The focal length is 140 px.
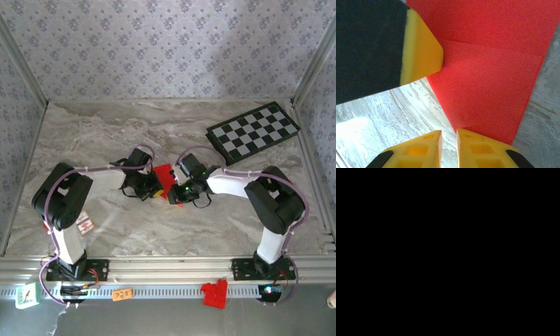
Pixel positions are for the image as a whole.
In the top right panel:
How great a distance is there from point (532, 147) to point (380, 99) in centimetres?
14.0

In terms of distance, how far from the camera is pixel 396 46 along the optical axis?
0.059 metres

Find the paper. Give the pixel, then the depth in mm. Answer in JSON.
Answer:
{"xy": [490, 70], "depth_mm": 80}

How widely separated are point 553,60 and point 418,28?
0.065 metres

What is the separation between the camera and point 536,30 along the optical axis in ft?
0.215

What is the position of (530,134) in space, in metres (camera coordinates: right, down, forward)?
(0.045, 0.028, 0.074)

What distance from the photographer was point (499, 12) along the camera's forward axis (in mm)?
72

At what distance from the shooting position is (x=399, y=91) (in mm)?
127

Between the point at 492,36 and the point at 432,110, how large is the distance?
0.227 feet

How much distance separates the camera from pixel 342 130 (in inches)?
8.54

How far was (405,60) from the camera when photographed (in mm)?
62

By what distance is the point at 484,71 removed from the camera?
82 millimetres

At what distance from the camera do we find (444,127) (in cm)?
10.6

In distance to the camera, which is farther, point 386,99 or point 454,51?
point 386,99

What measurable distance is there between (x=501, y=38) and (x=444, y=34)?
3.7 centimetres

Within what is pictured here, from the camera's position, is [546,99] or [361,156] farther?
[361,156]

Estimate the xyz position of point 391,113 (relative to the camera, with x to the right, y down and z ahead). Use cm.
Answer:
(-5.8, 3.0, 13.9)

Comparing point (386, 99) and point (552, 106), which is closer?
point (552, 106)
